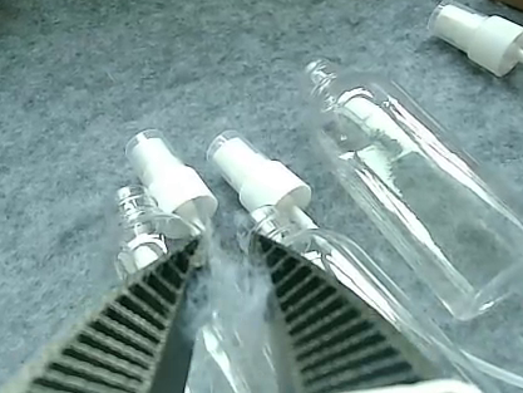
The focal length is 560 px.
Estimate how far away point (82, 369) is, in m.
0.09
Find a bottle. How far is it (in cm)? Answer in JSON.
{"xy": [464, 234], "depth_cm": 21.3}
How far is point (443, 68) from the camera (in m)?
0.27
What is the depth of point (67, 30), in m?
0.31
